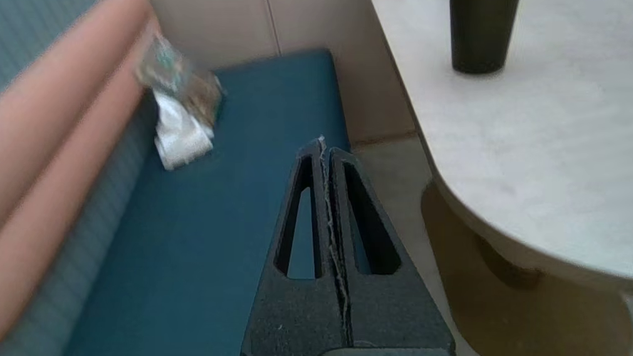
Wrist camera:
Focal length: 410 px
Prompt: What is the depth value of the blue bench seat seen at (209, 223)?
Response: 813 millimeters

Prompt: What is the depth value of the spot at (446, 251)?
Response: 1182 millimeters

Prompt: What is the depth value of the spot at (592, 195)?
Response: 349 millimeters

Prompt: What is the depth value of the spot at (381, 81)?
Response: 1487 millimeters

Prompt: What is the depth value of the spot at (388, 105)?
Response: 1557 millimeters

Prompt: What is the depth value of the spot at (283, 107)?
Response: 1092 millimeters

